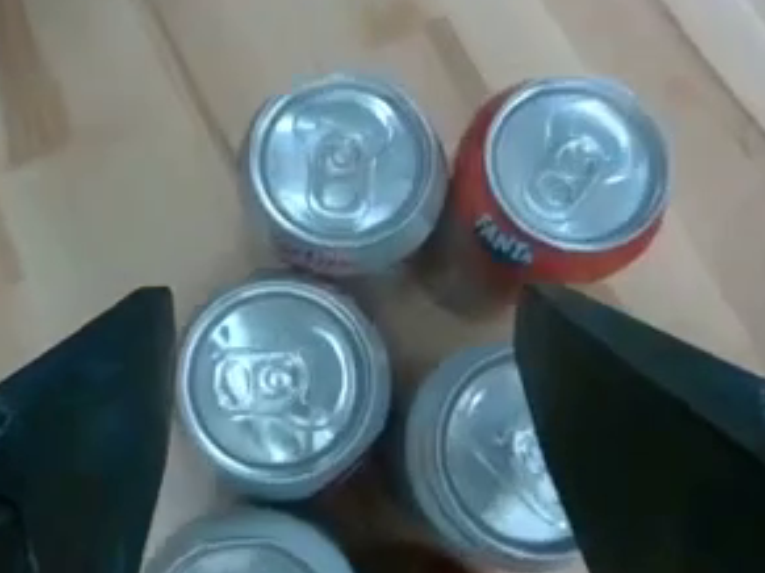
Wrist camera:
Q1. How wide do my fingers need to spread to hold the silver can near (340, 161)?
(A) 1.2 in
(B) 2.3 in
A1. (B)

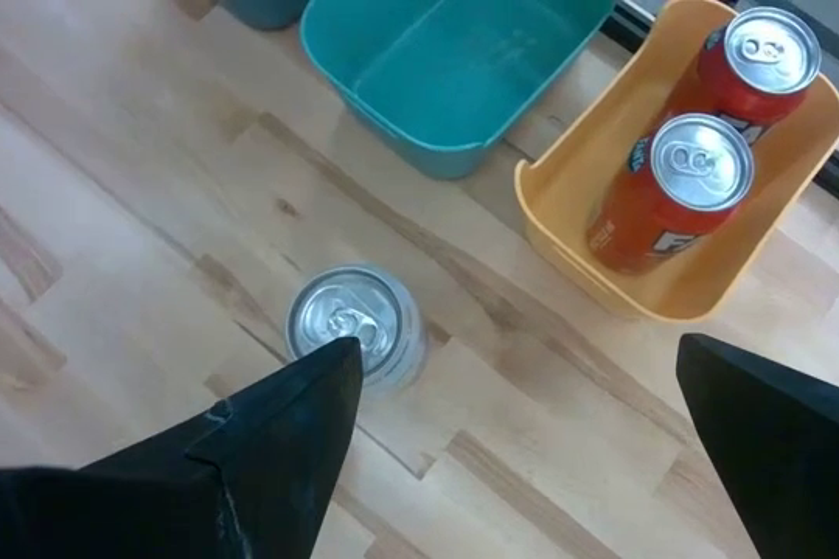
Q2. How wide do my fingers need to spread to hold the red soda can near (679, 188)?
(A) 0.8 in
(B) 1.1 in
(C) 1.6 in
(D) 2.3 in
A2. (D)

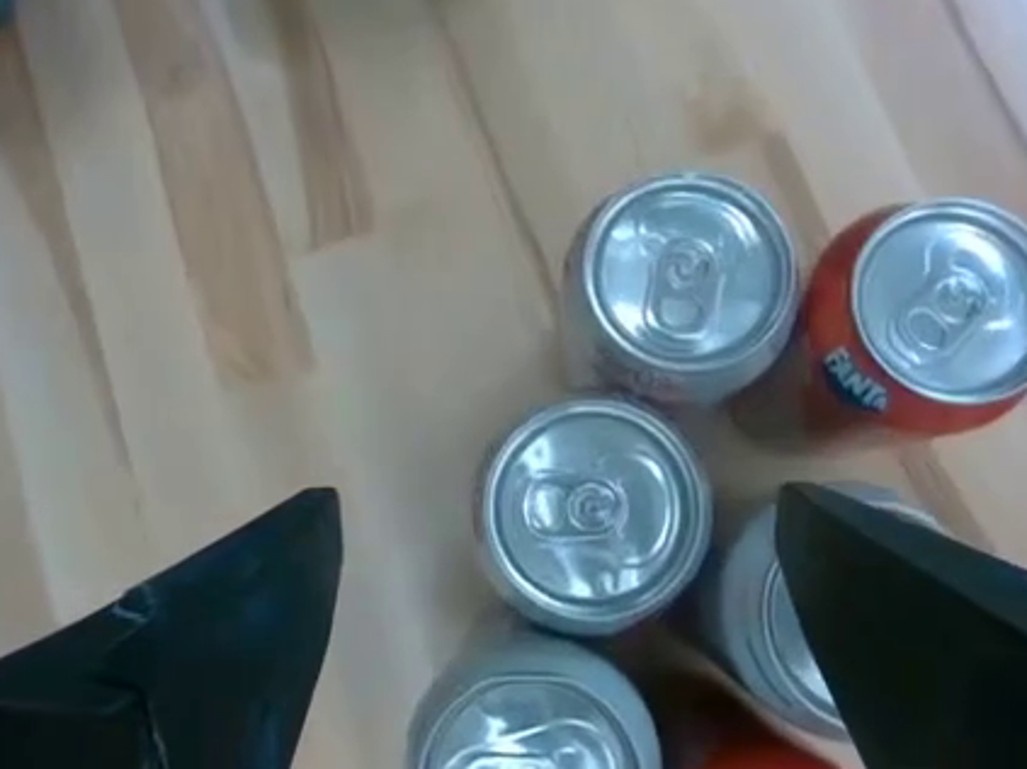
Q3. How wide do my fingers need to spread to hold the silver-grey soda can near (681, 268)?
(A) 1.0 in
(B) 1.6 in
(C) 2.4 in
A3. (C)

